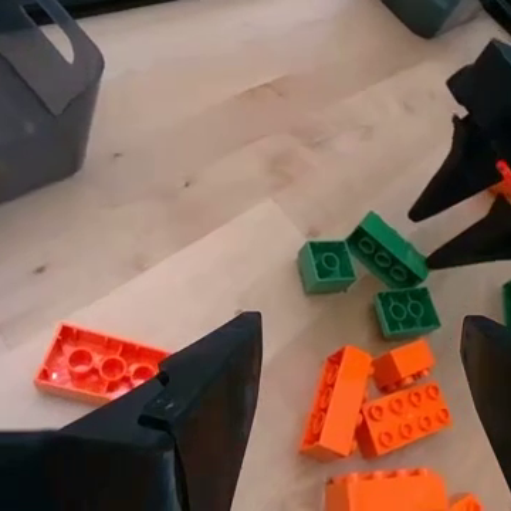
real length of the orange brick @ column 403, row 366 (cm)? about 4.2 cm
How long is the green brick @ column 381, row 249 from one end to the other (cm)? about 6.4 cm
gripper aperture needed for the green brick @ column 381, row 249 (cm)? about 3.5 cm
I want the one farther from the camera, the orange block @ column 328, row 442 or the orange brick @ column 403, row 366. the orange brick
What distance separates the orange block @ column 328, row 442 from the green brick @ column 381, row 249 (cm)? about 15.2 cm
